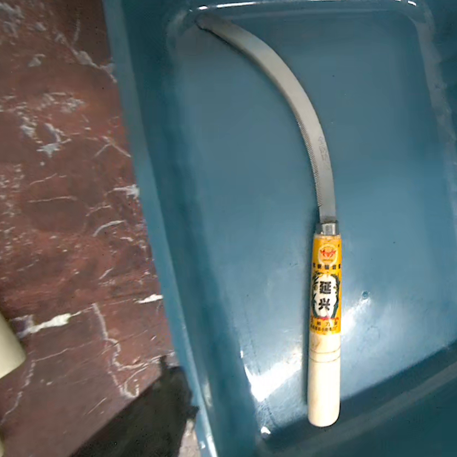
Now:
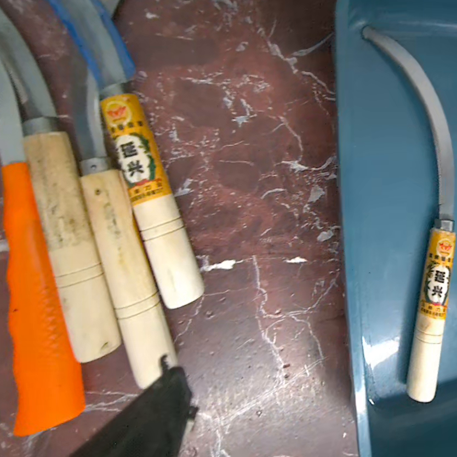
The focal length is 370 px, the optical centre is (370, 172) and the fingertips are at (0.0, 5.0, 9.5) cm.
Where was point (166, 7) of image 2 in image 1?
out of view
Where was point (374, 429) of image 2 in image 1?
out of view
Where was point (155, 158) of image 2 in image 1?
out of view
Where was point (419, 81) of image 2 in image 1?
[276, 70]
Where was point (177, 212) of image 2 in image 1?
out of view
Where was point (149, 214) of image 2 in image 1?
out of view
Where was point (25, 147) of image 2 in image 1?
out of view
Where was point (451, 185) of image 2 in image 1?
[330, 183]
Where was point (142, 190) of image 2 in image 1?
out of view
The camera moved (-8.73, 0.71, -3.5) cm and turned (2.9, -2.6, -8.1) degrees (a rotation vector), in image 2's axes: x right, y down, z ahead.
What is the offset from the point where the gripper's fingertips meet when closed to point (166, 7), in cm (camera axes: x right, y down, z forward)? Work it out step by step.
In image 1: out of view, so can't triangulate
Depth by eye ~ 25.2 cm
Right of the camera ~ -13.9 cm
Down from the camera ~ -10.6 cm
From the fingertips = (right, down, depth) - fingertips = (-13.9, -10.6, 25.2) - (0.0, 5.0, 9.5) = (-13.9, -15.6, 15.7) cm
Between the fingers? no
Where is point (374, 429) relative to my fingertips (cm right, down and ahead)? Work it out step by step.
In image 1: out of view, so can't triangulate
Depth by eye ~ 28.1 cm
Right of the camera ~ 0.3 cm
Down from the camera ~ 18.4 cm
From the fingertips = (right, down, depth) - fingertips = (0.3, 18.4, 28.1) - (0.0, 5.0, 9.5) = (0.3, 13.4, 18.6) cm
Between the fingers? no
